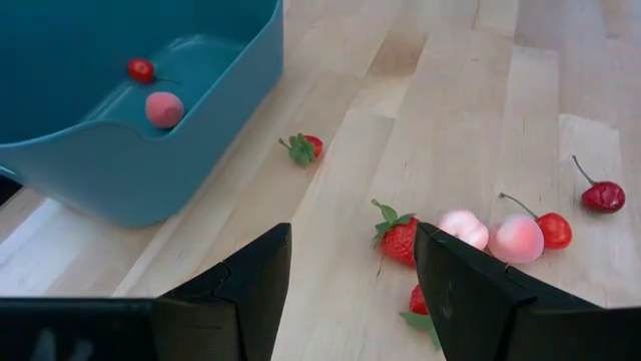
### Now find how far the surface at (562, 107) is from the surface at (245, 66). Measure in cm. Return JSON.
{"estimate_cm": 29.4}

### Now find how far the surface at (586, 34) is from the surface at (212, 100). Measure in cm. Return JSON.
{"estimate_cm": 41.9}

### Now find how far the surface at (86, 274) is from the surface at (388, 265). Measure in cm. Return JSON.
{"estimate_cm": 22.0}

